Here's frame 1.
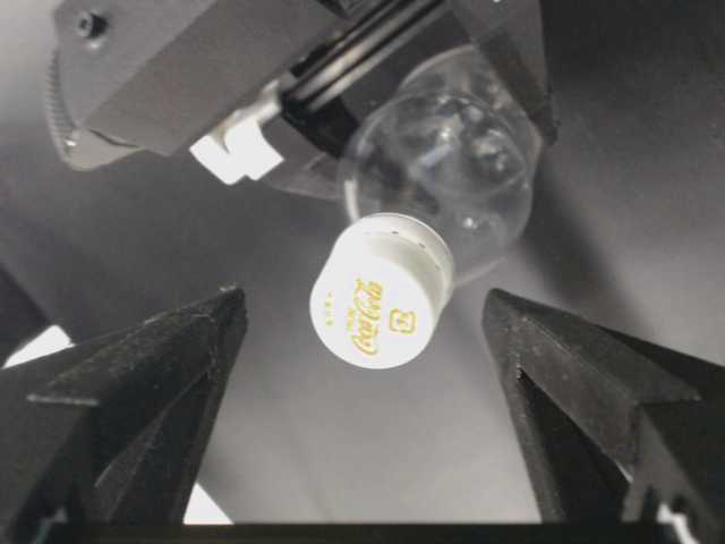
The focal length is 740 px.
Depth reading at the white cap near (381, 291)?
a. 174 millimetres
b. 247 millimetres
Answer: a.
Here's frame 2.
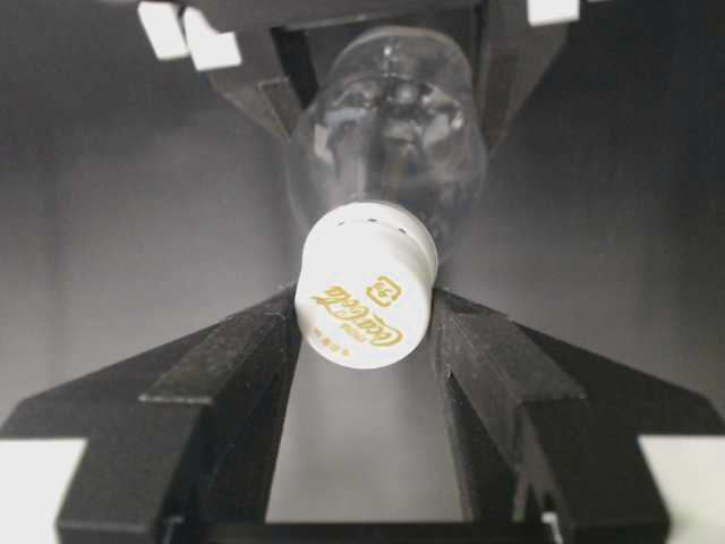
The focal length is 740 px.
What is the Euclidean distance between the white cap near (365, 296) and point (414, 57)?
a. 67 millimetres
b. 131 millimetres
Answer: b.
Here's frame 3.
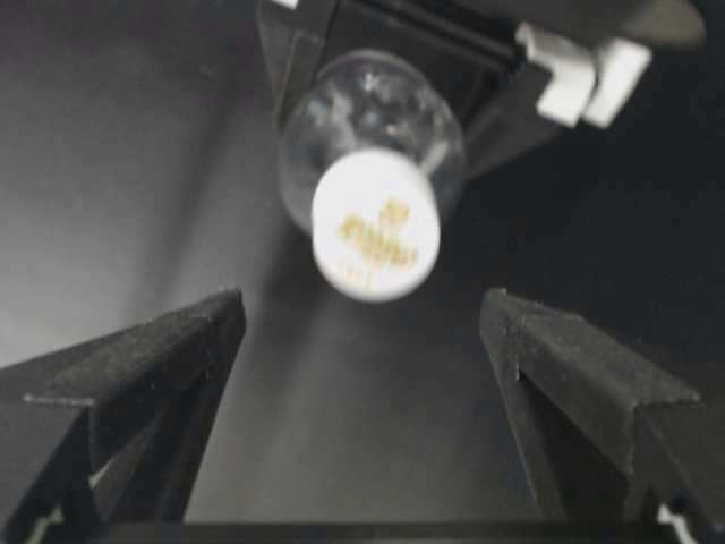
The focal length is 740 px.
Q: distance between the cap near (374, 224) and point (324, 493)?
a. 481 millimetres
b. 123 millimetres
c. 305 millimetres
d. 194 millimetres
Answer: c.
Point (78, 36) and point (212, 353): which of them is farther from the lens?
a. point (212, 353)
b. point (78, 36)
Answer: b.
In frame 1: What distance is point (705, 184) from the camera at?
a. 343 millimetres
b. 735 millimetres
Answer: a.
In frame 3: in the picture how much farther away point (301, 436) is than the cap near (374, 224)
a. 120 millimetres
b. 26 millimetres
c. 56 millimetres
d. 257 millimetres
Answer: d.
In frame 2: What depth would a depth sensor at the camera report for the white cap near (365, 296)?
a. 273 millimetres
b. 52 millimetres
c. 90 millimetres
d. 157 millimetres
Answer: d.
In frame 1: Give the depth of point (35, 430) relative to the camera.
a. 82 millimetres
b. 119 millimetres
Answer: a.
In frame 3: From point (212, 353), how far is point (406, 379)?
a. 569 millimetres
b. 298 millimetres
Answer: b.
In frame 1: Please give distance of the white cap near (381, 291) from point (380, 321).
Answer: 8 millimetres
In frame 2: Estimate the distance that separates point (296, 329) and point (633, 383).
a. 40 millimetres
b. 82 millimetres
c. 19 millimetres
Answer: b.
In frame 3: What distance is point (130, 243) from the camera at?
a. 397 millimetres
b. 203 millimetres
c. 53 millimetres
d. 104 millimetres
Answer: a.
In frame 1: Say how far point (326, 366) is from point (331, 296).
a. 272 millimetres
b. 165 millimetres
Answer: a.
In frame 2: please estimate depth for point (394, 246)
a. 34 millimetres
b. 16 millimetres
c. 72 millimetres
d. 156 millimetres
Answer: d.
